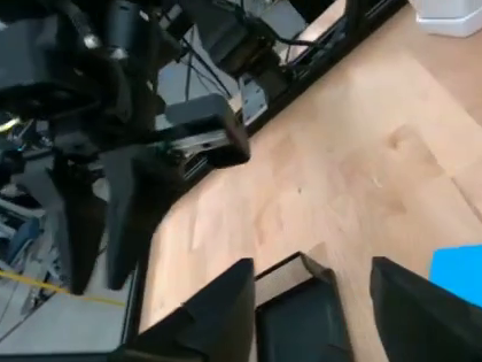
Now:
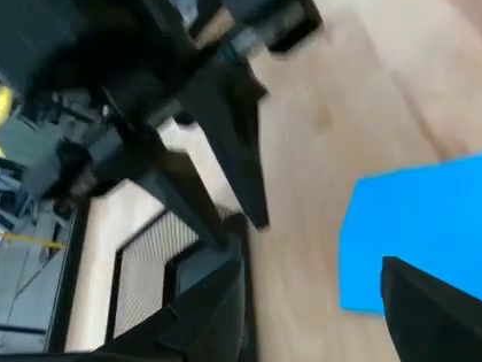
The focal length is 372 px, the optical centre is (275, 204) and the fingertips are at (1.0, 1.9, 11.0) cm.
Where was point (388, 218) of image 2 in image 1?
[463, 278]
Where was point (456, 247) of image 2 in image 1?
out of view
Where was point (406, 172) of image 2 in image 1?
[471, 248]
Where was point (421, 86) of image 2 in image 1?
[475, 190]
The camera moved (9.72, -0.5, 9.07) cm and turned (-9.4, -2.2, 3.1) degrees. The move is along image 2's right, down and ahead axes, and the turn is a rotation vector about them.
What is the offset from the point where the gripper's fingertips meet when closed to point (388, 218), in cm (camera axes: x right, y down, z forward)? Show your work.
In image 1: (463, 278)
Lens distortion: small
Without the rotation = (463, 278) rotated by (9.4, 2.2, -3.1) degrees = (480, 206)
Shift in x = 480 - 388 = 92 px
Pixels from centre = 480 - 275 = 205 px
Depth = (focal length · move right - pixels from centre · move ahead) / shift = (372 · 9.72 - 205 · 9.07) / 92 = (3615.84 - 1859.35) / 92 = 1756.49 / 92 = 19.1 cm
Right of the camera = (x - centre x) · depth / focal length = (388 - 275) · 19.1 / 372 = 5.8 cm
Down from the camera = (y - centre y) · depth / focal length = (218 - 204) · 19.1 / 372 = 0.7 cm
From the fingertips = (right, down, depth) - fingertips = (5.8, 0.7, 19.1) - (1.0, 1.9, 11.0) = (4.8, -1.2, 8.1) cm
Between the fingers? no
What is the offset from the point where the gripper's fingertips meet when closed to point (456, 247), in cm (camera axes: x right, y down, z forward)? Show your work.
In image 1: out of view, so can't triangulate
Depth ≈ 15.4 cm
Right of the camera = (x - centre x) · depth / focal length = (456 - 275) · 15.4 / 372 = 7.5 cm
Down from the camera = (y - centre y) · depth / focal length = (247 - 204) · 15.4 / 372 = 1.8 cm
From the fingertips = (right, down, depth) - fingertips = (7.5, 1.8, 15.4) - (1.0, 1.9, 11.0) = (6.5, -0.1, 4.4) cm
Between the fingers? no
